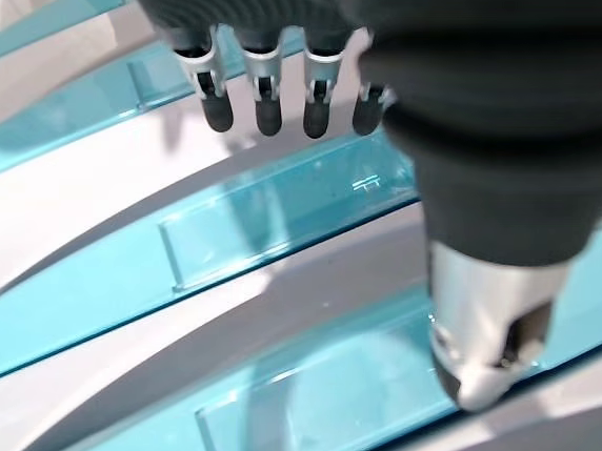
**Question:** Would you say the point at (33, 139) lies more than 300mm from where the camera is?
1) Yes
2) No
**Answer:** 2

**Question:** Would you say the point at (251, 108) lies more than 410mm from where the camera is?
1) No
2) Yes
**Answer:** 1

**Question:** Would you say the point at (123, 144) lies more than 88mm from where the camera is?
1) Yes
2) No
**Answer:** 1

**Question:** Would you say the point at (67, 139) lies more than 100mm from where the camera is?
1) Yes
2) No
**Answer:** 1

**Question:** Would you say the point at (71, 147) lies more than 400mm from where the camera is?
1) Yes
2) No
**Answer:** 2

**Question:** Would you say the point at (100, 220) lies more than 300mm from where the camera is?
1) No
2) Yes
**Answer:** 1

